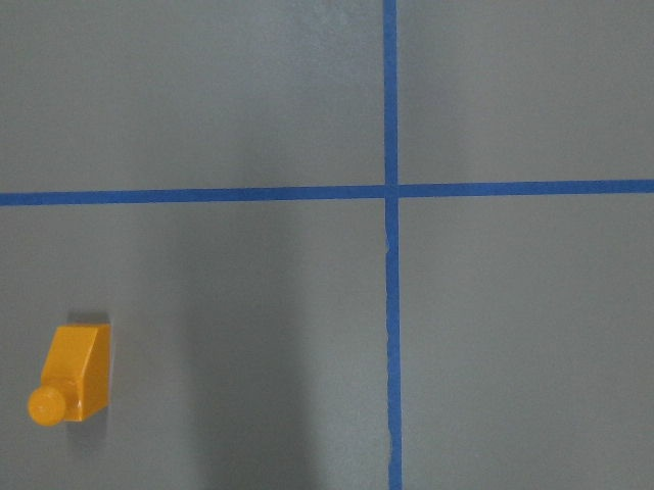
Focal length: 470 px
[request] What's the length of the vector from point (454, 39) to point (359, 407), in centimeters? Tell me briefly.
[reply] It's about 28.7 cm.
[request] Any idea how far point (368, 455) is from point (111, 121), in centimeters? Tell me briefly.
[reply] Around 32.1 cm, point to point.
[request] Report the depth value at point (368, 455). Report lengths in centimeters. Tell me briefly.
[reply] 35.6 cm.
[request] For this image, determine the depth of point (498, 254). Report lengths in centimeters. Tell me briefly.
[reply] The depth is 35.3 cm.
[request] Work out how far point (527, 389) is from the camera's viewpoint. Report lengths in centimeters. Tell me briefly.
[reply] 35.2 cm.
